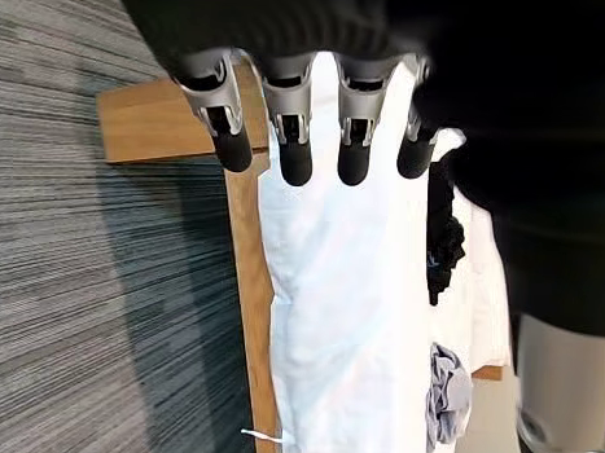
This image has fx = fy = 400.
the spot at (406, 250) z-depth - 60.4cm
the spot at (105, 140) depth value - 81.9cm
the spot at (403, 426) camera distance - 59.8cm
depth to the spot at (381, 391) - 60.9cm
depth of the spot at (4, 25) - 69.9cm
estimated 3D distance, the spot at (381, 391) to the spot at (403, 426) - 6.5cm
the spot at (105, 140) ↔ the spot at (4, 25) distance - 20.6cm
